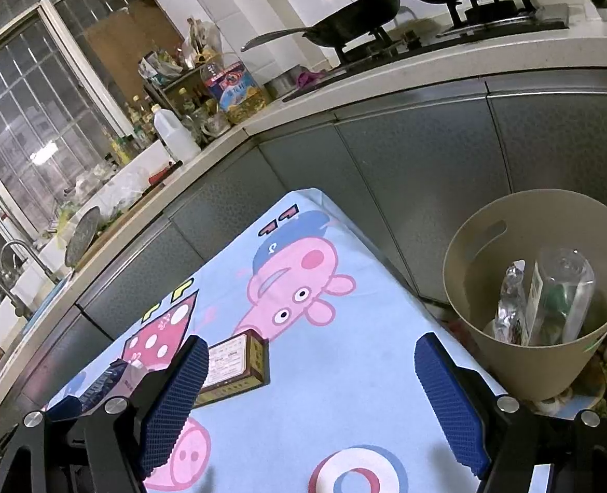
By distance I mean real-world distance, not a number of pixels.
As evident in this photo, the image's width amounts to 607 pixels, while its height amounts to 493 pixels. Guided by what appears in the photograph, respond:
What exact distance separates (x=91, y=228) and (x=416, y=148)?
1.130m

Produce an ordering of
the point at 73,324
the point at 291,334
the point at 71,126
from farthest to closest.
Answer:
the point at 71,126
the point at 73,324
the point at 291,334

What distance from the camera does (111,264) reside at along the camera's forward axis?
0.807m

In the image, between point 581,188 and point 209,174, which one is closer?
point 581,188

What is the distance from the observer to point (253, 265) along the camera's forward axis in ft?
1.543

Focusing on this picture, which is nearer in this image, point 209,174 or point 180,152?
point 209,174

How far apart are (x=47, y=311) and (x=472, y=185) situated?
1.139m

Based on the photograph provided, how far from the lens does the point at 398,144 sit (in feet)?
2.042

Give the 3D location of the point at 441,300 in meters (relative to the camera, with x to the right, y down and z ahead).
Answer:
(0.433, 0.167, 0.928)

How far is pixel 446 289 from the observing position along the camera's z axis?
290 mm

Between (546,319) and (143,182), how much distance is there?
4.456 feet

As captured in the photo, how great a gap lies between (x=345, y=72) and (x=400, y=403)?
70.6 centimetres

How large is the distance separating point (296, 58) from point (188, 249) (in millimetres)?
898

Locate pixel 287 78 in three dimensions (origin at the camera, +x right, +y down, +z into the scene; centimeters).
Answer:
(-6.6, -67.2, 114.8)

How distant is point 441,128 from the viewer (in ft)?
1.689

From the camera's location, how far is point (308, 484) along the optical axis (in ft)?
0.639

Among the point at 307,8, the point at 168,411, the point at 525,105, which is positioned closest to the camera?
the point at 168,411

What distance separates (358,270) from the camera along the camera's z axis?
338 mm

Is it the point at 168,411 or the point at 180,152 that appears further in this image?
the point at 180,152

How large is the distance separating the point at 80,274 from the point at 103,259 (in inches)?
3.35

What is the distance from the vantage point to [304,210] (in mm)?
494

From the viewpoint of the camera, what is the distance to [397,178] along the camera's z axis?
0.699 meters

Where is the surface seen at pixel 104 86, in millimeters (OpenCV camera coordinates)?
(-958, -777, 1179)
